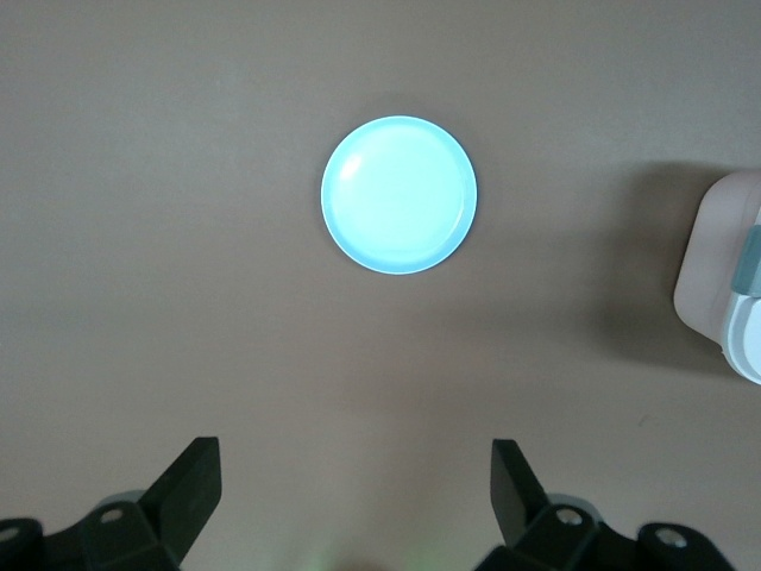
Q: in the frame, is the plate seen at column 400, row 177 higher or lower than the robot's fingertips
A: The plate seen at column 400, row 177 is higher in the frame.
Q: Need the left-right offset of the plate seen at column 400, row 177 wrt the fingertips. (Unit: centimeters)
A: I need to move sideways to line up with the plate seen at column 400, row 177, and the move is 2.9 centimeters right.
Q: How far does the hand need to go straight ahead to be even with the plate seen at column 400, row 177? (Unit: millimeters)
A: The approach depth from the fingertips to the plate seen at column 400, row 177 is about 404 millimeters.
